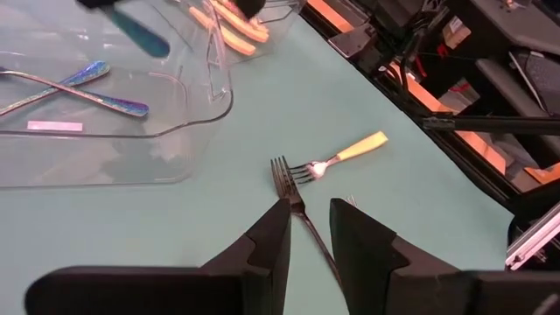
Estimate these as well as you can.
From this vantage point, how far off is point (187, 239) in cm? 25.1 cm.
Could you check which is nearer to the camera, point (533, 220) or point (57, 25)? Point (57, 25).
What depth would a depth sensor at the camera report for point (187, 131) in cm? 31.2 cm.
Give me the range from the camera to point (502, 87). Report lengths in cm. 68.2 cm.
What's the range from the camera to point (186, 294) in cm? 3.6 cm.
From this vantage point, how far off is point (300, 136) in cm? 38.0 cm.
Length of the straight line joining point (300, 136) and point (187, 131) in cm? 14.6 cm.
What is the true 3D distance from point (187, 239) to point (533, 220) in cm? 52.3 cm.
